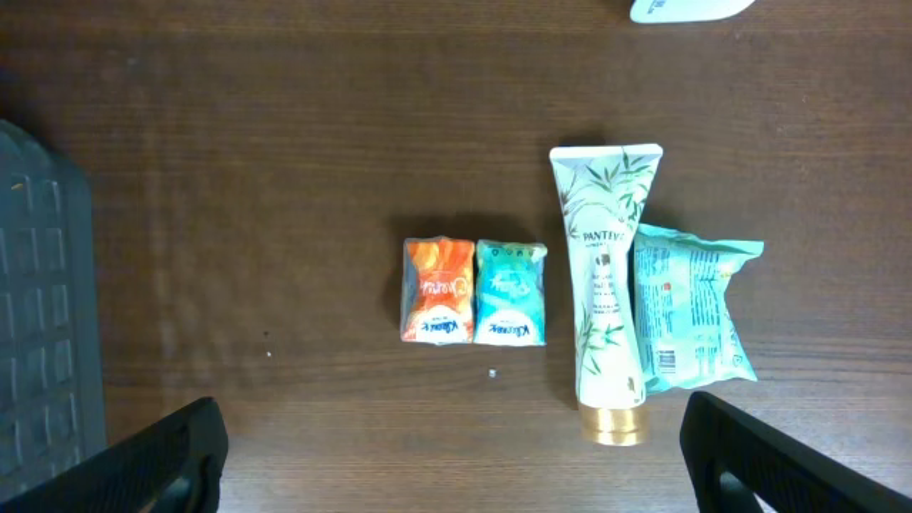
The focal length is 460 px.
Suppose something hits the orange tissue pack on the side opposite the tube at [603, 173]. Does the orange tissue pack move right or left in the image? Format: JSON -> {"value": "right"}
Pushing the tube from its right side in the image, would it travel toward the edge or the middle of the photo? Format: JSON -> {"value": "the middle"}
Using screen coordinates where y increases downward, is the dy needed to move a cursor from the orange tissue pack to the tube positive or negative? Format: JSON -> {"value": "negative"}
If a horizontal line swept up the image from its bottom edge, which would it touch first, the orange tissue pack or the tube? Format: JSON -> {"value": "the orange tissue pack"}
